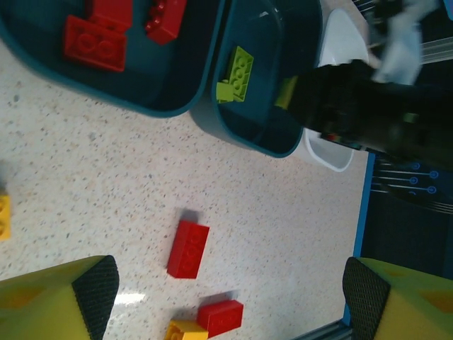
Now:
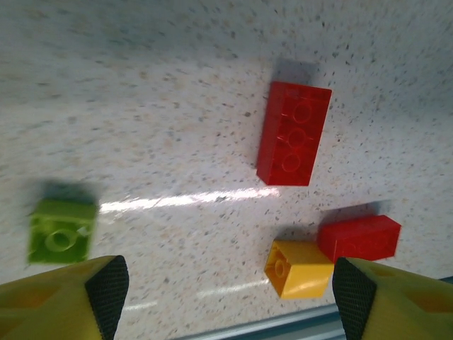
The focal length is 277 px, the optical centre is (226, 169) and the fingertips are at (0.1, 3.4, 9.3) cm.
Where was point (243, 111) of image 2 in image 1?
[163, 234]
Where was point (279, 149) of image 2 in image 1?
[183, 257]
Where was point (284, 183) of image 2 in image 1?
[184, 277]
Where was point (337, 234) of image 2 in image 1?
[209, 312]
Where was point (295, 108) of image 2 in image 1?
[192, 235]
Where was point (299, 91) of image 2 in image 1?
[195, 226]
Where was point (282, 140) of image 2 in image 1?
[185, 252]
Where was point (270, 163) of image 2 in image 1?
[177, 265]
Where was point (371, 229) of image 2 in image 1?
[228, 308]
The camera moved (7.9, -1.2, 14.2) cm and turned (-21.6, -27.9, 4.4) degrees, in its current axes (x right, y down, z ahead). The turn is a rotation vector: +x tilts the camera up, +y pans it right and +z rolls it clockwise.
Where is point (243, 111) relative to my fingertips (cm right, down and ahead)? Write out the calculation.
Same point in image 1: (163, 234)
Lens distortion: small
Corrected for the turn = (163, 234) rotated by (21.6, 27.9, -4.4) degrees = (303, 125)
Disparity in x = 303 − 243 = 60 px
Pixels from centre = 303 − 226 = 77 px
Depth = (focal length × move right − pixels from centre × move ahead) ÷ disparity = (277 × 7.9 − 77 × 14.2) ÷ 60 = (2188.3 − 1093.4) ÷ 60 = 1094.9 ÷ 60 = 18.2 cm
Right of the camera = (x − centre x) × depth ÷ focal length = (243 − 226) × 18.2 ÷ 277 = 1.1 cm
Down from the camera = (y − centre y) × depth ÷ focal length = (111 − 169) × 18.2 ÷ 277 = -3.8 cm
Offset = (right, down, depth) − fingertips = (1.1, -3.8, 18.2) − (0.1, 3.4, 9.3) = (1.0, -7.2, 8.9) cm
Between the fingers? no
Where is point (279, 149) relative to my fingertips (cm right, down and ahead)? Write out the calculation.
Same point in image 1: (183, 257)
Lens distortion: small
Corrected for the turn = (183, 257) rotated by (21.6, 27.9, -4.4) degrees = (325, 147)
Disparity in x = 325 − 279 = 46 px
Pixels from centre = 325 − 226 = 99 px
Depth = (focal length × move right − pixels from centre × move ahead) ÷ disparity = (277 × 7.9 − 99 × 14.2) ÷ 46 = (2188.3 − 1405.8) ÷ 46 = 782.5 ÷ 46 = 17.0 cm
Right of the camera = (x − centre x) × depth ÷ focal length = (279 − 226) × 17.0 ÷ 277 = 3.3 cm
Down from the camera = (y − centre y) × depth ÷ focal length = (149 − 169) × 17.0 ÷ 277 = -1.2 cm
Offset = (right, down, depth) − fingertips = (3.3, -1.2, 17.0) − (0.1, 3.4, 9.3) = (3.2, -4.6, 7.7) cm
Between the fingers? no
